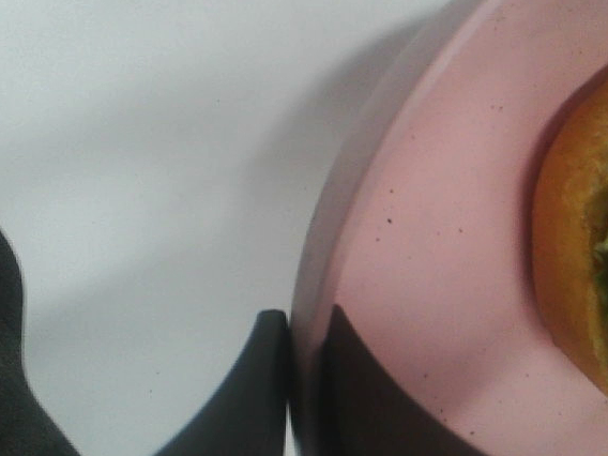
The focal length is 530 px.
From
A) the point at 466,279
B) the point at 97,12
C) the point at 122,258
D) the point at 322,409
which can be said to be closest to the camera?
the point at 322,409

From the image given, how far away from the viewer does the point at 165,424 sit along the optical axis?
232 mm

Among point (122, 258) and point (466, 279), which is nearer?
point (466, 279)

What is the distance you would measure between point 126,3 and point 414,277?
13.2 centimetres

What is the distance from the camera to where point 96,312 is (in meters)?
0.20

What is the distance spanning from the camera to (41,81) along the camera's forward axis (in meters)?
0.17

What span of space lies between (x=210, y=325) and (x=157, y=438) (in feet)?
0.18

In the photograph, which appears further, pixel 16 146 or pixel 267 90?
pixel 267 90

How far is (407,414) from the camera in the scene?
7.8 cm

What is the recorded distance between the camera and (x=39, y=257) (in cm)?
19.0

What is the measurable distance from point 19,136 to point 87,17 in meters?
0.04

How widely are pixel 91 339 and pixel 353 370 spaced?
0.489ft

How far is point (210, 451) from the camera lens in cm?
6.9

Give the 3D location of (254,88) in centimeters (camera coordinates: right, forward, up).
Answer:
(-1.9, 20.3, 5.4)

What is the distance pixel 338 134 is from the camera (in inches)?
8.81

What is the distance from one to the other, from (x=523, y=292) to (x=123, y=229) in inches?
5.43

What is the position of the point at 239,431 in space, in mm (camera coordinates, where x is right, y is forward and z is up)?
(-9, 74, -28)

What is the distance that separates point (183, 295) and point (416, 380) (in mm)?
115

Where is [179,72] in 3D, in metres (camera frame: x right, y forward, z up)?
(-0.045, 0.190, 0.056)

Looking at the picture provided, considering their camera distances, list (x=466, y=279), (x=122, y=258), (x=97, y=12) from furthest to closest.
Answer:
(x=122, y=258)
(x=97, y=12)
(x=466, y=279)

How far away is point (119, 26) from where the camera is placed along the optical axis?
6.98 inches

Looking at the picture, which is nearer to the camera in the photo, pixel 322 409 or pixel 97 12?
pixel 322 409

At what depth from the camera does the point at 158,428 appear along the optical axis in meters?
0.23
